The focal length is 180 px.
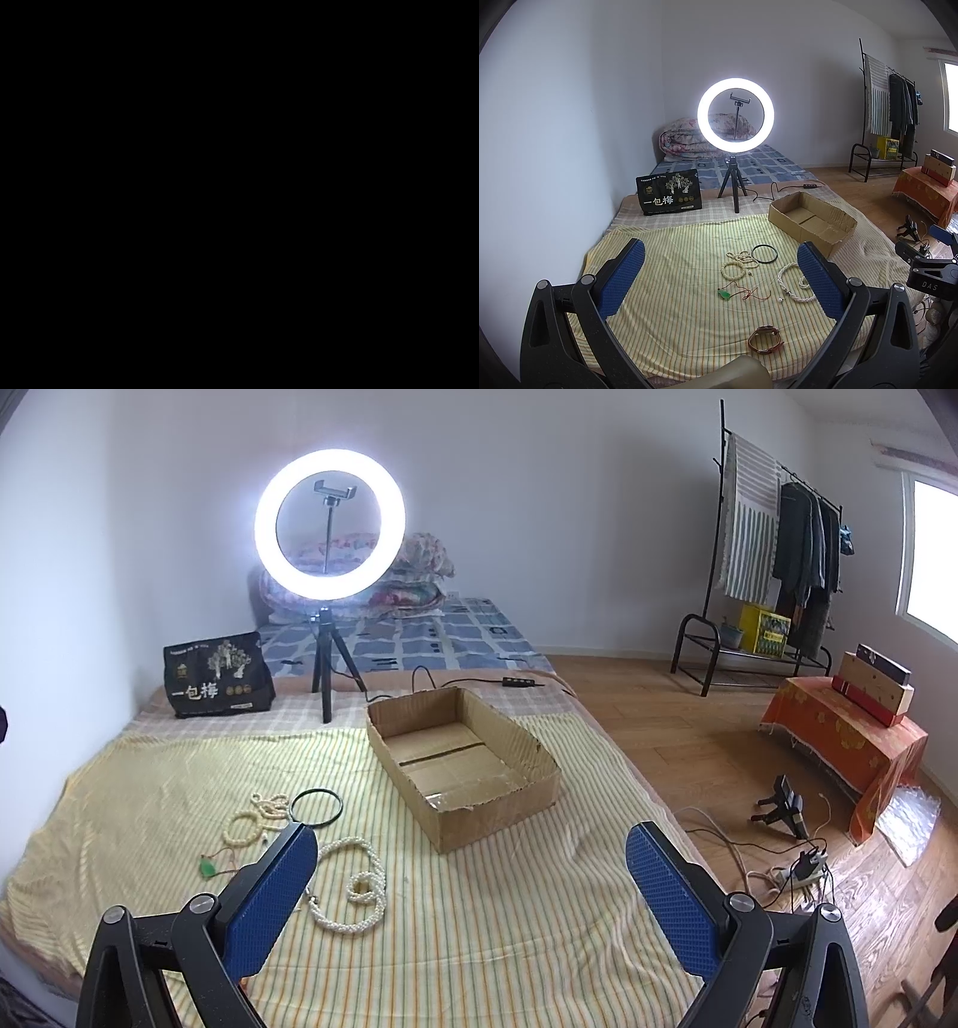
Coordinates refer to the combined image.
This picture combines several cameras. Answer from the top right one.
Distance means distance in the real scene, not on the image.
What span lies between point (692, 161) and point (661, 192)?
731 millimetres

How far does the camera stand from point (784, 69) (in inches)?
60.51

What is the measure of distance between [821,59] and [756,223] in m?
2.08

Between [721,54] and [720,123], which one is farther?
[721,54]

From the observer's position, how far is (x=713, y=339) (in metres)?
0.26

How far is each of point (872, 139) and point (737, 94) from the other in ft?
7.36

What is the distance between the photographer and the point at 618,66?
24.75 inches

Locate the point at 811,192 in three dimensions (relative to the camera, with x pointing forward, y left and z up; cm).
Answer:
(76.4, -41.8, -1.6)

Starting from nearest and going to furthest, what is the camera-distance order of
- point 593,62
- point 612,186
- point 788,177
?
point 593,62 → point 612,186 → point 788,177

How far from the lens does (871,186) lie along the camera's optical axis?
58.27 inches

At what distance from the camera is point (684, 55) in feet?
4.68

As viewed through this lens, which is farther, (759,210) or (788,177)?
(788,177)

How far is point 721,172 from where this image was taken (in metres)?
1.10

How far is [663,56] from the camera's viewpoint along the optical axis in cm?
140.6

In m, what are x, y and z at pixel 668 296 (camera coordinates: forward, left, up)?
(0.350, 0.113, -0.238)

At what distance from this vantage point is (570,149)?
396 mm

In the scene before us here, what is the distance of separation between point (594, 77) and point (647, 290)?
71.6 centimetres
